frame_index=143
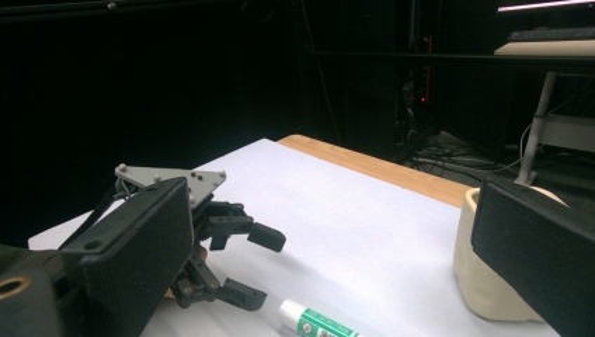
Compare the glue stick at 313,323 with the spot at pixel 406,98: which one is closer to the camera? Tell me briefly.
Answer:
The glue stick at 313,323 is closer.
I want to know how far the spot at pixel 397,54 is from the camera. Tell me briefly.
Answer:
Its depth is about 3.7 feet.
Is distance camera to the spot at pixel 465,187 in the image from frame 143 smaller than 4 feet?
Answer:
Yep
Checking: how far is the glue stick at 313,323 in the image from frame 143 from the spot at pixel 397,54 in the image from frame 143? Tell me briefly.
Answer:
Estimated: 3.6 feet.
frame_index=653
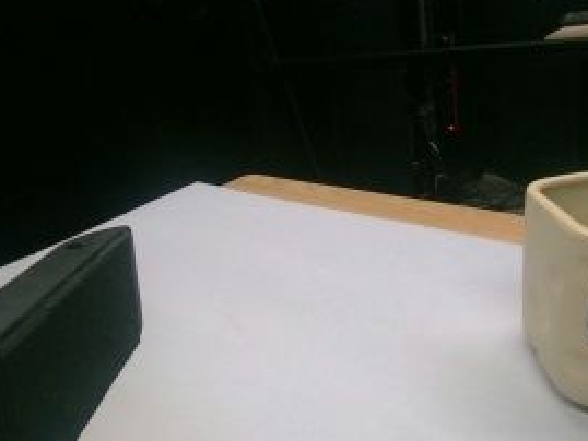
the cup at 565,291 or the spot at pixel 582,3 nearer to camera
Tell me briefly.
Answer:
Closer: the cup at 565,291
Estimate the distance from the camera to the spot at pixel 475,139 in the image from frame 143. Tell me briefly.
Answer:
I'd say 5.7 feet.
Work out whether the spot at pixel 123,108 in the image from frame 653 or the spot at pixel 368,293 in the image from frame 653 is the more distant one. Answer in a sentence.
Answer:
The spot at pixel 123,108 in the image from frame 653 is more distant.
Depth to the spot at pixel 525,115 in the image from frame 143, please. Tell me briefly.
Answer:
5.1 feet from the camera.
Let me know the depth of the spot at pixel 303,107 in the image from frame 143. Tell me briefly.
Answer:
Around 5.0 feet.
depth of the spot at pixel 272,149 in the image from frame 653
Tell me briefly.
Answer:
That's 4.9 feet.
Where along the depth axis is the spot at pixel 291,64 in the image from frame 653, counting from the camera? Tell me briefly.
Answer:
Roughly 4.4 feet.
